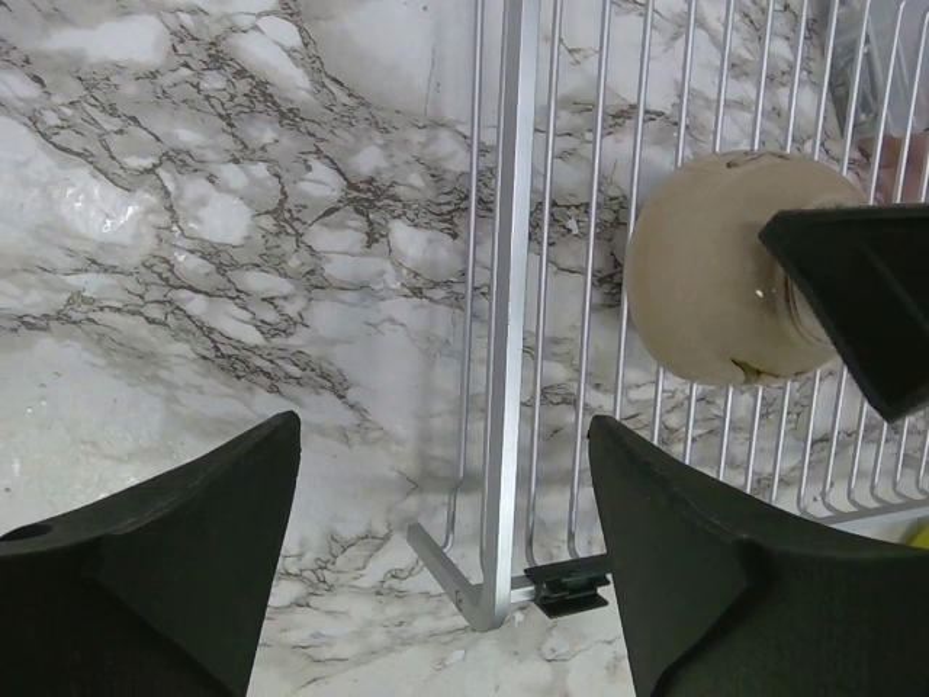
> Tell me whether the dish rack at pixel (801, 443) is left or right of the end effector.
right
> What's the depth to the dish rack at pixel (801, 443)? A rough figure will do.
roughly 16 in
